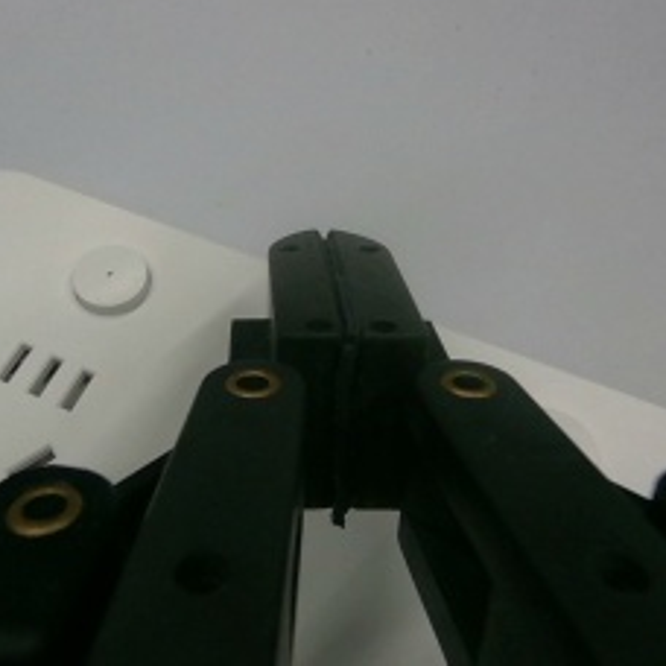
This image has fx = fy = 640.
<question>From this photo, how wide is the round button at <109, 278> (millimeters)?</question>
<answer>15</answer>
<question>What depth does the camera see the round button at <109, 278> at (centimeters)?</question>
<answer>12.0</answer>
